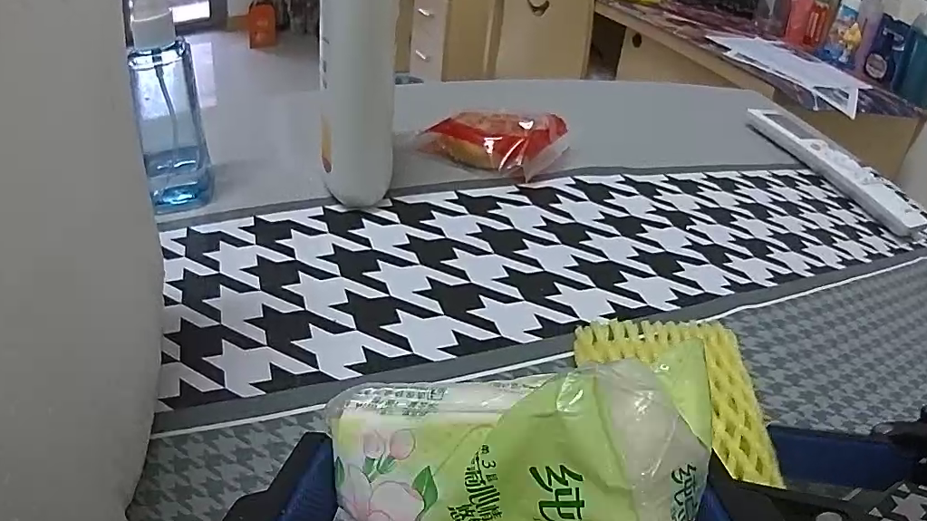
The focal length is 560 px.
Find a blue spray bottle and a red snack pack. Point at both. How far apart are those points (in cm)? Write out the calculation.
Blue spray bottle: at (167, 114), depth: about 22.9 cm
Red snack pack: at (497, 137), depth: about 30.9 cm
Difference in the image plane: about 16.2 cm
Depth difference = 30.9 - 22.9 = 8.0 cm
Total distance = sqrt(difference in the image plane^2 + depth difference^2) = sqrt(16.2^2 + 8.0^2) = 18.1 cm
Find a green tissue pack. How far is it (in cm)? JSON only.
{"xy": [525, 481], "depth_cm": 9.5}
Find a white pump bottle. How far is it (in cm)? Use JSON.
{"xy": [359, 60], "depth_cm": 22.3}
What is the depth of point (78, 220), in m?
0.109
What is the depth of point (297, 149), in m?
0.319
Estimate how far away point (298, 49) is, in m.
2.724
